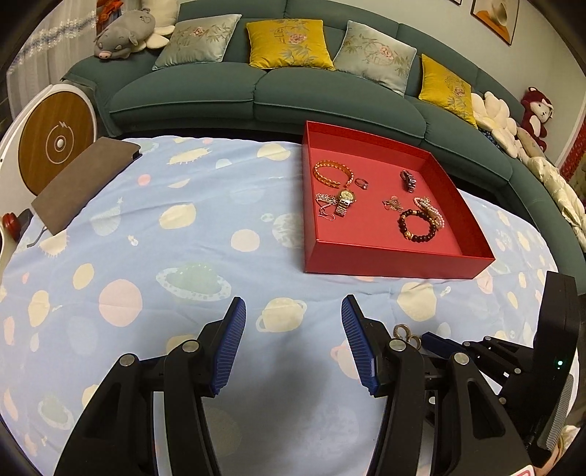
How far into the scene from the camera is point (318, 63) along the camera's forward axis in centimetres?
84.5

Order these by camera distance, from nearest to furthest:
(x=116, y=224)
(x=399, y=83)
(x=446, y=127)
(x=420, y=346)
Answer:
(x=420, y=346)
(x=116, y=224)
(x=446, y=127)
(x=399, y=83)

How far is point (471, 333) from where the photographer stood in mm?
195

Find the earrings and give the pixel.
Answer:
(404, 333)

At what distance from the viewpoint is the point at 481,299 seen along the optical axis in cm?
22.6

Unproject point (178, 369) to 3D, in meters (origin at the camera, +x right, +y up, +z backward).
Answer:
(-0.039, -0.042, -0.061)

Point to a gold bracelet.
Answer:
(332,172)

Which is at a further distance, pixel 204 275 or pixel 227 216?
pixel 227 216

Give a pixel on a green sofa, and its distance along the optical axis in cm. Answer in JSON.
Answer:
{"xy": [263, 91], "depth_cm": 69.1}

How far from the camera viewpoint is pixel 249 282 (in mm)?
203

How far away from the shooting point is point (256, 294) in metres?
0.20

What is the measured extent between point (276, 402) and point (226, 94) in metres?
0.90

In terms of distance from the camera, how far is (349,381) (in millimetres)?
160

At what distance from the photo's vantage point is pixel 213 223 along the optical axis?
0.774 feet

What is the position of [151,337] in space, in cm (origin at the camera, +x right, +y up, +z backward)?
(-12.2, -7.8, -15.5)

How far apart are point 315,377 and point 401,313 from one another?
0.354ft

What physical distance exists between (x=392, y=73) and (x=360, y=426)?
52.98 inches

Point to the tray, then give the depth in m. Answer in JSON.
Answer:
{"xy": [396, 261], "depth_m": 0.199}

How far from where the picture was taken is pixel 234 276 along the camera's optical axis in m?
0.20

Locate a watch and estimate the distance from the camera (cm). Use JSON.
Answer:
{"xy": [345, 201], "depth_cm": 26.7}

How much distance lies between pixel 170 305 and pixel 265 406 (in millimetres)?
118

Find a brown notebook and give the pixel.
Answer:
[82, 183]

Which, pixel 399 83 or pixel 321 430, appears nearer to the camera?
pixel 321 430
